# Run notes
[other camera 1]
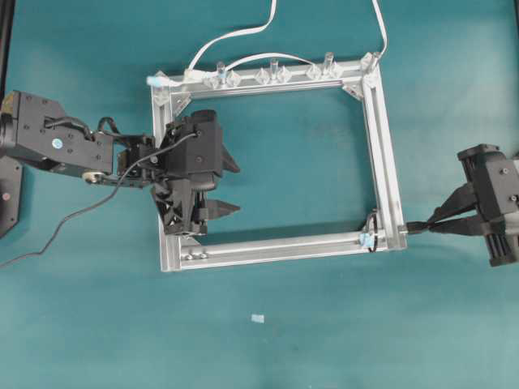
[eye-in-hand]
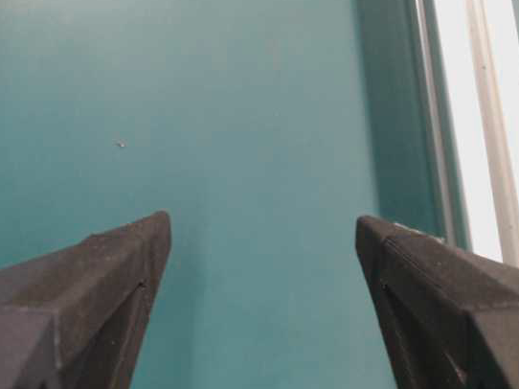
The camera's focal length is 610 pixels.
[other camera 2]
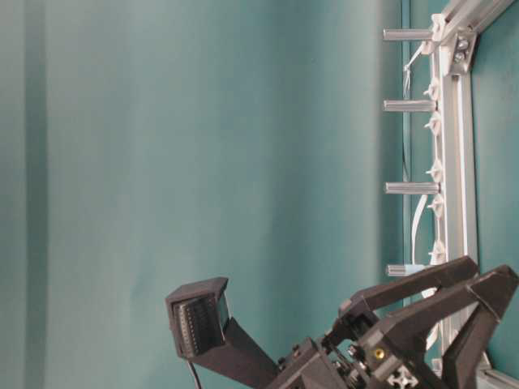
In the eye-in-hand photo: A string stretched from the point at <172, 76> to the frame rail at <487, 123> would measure 4.7 in.
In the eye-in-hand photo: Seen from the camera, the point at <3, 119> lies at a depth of 9.4 in.
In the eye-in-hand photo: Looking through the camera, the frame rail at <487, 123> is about 8.5 in away.
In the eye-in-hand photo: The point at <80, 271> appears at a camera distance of 4.5 in.
